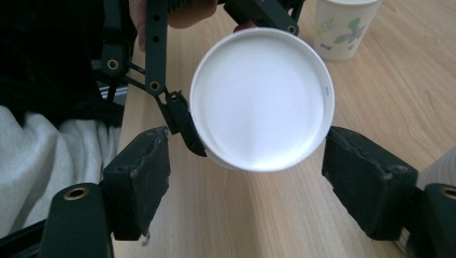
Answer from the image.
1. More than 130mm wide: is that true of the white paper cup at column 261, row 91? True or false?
False
